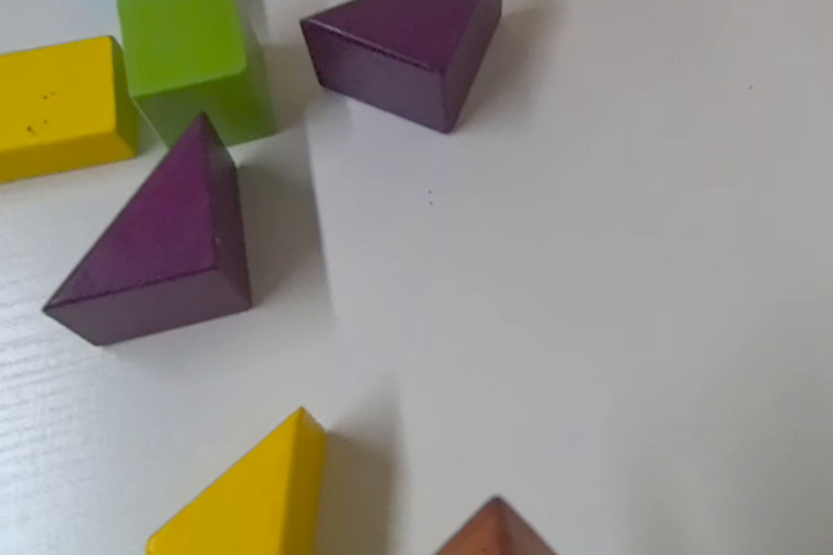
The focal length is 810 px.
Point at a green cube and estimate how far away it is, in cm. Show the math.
Location: (187, 46)
Edges: (125, 79), (261, 52)
Size in pixels = √((261 − 125)² + (79 − 52)²) = 139 px
True size ≈ 3.4 cm
Depth = focal length × true size / size in pixels = 810 × 3.4 / 139 = 19.8 cm
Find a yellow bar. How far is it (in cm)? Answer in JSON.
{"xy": [11, 115], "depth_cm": 21.7}
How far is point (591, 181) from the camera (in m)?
0.227
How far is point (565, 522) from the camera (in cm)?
19.8
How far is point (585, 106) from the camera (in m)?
0.235
